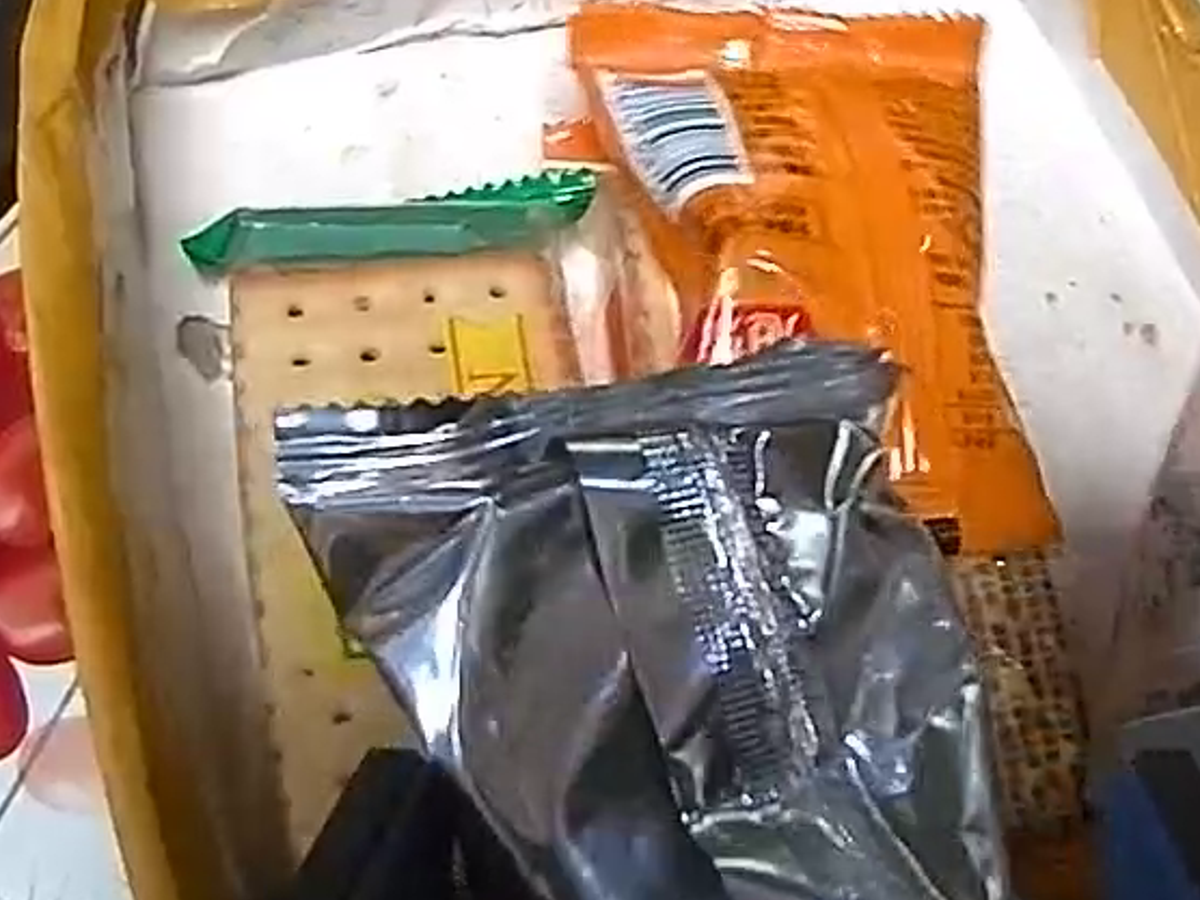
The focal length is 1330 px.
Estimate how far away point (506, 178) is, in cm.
20.8
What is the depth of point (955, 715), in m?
0.120
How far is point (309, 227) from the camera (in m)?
0.175
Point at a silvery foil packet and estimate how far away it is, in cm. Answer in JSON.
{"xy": [663, 618], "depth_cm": 11.9}
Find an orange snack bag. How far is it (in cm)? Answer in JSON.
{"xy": [795, 150], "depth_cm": 17.6}
